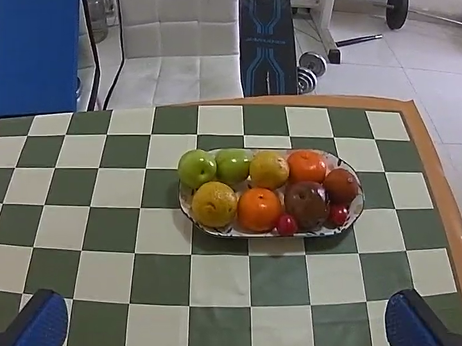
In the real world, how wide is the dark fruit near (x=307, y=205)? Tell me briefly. Just about 5.7 cm.
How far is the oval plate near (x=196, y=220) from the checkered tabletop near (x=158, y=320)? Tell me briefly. 14.2 cm or so.
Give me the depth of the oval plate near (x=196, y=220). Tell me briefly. Roughly 52.7 cm.
